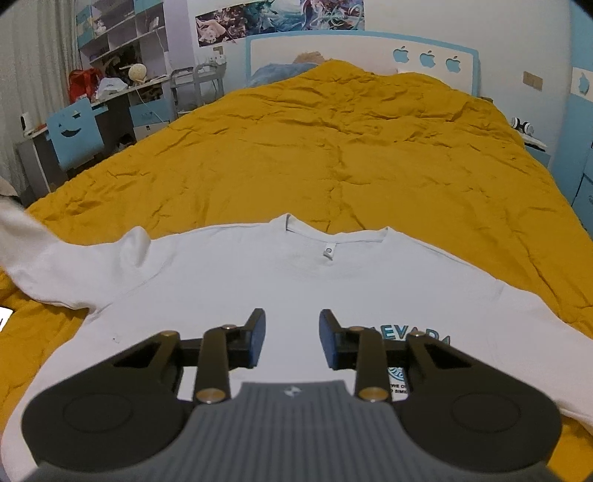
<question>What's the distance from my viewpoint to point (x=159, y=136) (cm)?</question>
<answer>Approx. 89.7 centimeters</answer>
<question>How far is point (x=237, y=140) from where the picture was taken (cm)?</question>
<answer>Approx. 84.0 centimeters</answer>
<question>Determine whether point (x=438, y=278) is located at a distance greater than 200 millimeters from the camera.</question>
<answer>Yes</answer>
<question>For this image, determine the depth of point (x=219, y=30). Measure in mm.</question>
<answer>Approx. 1571 millimeters</answer>
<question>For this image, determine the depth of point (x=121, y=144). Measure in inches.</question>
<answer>Approx. 83.9 inches</answer>
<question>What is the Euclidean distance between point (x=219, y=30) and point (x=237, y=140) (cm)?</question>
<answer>Approx. 154.6 centimeters</answer>
